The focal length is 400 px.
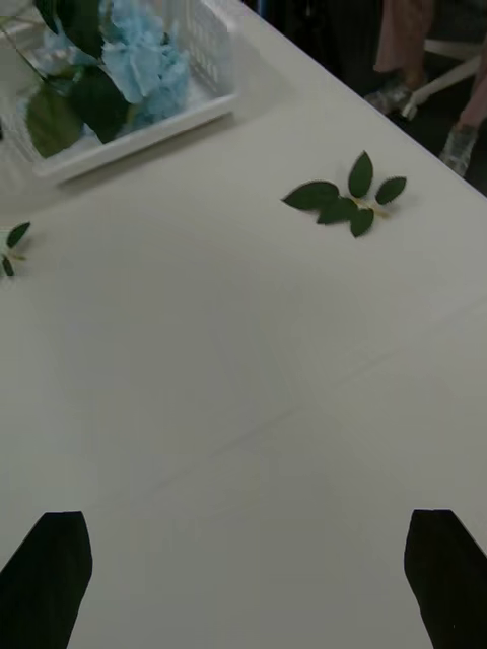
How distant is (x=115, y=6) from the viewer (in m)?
0.53

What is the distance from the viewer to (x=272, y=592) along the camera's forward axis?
33.5cm

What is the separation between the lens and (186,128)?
61.3cm

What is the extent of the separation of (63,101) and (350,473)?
66.1cm

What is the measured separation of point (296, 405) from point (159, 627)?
22.8 cm

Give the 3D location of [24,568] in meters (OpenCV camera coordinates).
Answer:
(-0.041, 0.047, 0.076)

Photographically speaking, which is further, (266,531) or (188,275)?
(188,275)

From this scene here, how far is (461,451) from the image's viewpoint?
1.213 feet

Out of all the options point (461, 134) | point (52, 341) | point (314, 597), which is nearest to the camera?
point (314, 597)

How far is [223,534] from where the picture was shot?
360 millimetres

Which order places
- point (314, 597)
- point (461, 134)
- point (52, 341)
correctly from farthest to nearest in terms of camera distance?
point (461, 134), point (52, 341), point (314, 597)

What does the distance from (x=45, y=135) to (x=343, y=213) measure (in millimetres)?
483

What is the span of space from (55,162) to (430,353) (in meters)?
0.61

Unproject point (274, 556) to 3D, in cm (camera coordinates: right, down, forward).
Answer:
(3.2, 20.2, 34.7)

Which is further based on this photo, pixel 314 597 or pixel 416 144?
pixel 416 144

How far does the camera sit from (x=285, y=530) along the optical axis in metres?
0.36

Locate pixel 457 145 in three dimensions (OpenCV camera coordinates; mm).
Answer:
(722, -596, 1302)

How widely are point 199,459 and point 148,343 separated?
14.8cm

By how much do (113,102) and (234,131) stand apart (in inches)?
7.31

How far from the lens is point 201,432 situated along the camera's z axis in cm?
40.8

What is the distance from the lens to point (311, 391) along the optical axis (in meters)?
0.41

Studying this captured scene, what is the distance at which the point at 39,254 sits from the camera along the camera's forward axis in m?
0.55

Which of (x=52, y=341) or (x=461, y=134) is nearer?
(x=52, y=341)
